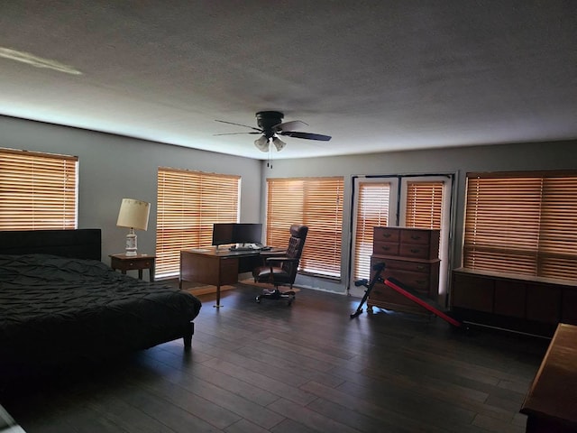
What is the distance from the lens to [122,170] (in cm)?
554

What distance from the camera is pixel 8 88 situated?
335 centimetres

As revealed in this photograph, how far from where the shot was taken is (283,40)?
2176 mm

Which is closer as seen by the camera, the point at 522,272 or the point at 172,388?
the point at 172,388

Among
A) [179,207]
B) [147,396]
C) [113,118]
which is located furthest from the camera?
[179,207]

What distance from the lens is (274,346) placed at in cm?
404

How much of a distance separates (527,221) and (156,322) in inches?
182

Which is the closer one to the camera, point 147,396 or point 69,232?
point 147,396

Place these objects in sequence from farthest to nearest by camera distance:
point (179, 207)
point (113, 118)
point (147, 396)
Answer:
1. point (179, 207)
2. point (113, 118)
3. point (147, 396)

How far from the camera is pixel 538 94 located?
2.99m

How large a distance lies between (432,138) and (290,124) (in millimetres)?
2301

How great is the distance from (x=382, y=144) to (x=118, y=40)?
4045mm

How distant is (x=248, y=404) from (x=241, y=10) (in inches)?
99.7

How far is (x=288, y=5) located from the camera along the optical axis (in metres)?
1.80

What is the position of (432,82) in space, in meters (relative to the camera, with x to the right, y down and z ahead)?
(1.03, -0.96, 2.81)

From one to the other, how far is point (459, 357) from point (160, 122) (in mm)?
4085

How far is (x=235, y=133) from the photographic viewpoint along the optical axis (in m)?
4.90

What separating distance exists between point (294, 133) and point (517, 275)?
3311 mm

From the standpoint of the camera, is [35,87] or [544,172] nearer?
[35,87]

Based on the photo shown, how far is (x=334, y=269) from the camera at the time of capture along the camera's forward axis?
691 cm

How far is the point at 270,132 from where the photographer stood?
3879 mm

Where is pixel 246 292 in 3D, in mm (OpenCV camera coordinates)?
(-701, 1275, 6566)

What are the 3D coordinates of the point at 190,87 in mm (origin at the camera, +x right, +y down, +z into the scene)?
(-784, -1030, 3146)
